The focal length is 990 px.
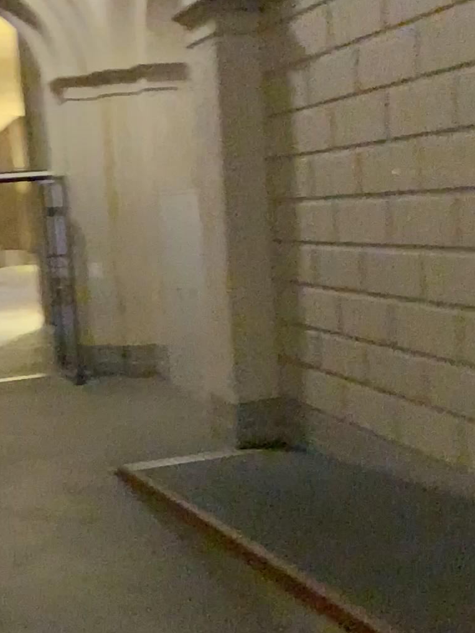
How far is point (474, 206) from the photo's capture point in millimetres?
4782

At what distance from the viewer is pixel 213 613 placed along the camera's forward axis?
433 cm

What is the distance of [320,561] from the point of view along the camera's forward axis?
4.12 m

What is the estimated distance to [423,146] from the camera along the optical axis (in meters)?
5.11

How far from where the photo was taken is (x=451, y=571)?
12.8 ft
